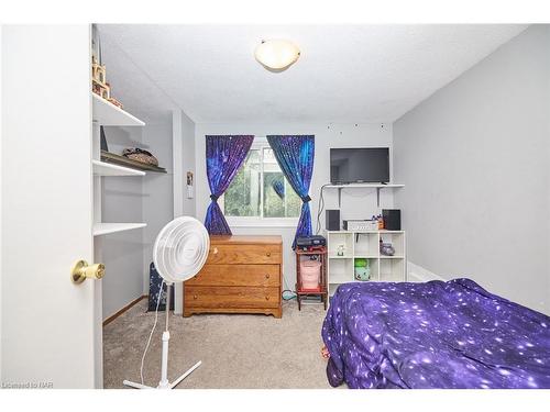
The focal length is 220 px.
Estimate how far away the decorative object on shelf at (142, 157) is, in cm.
242.4
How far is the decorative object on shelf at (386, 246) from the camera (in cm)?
288.5
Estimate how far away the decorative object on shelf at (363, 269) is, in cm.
284.6
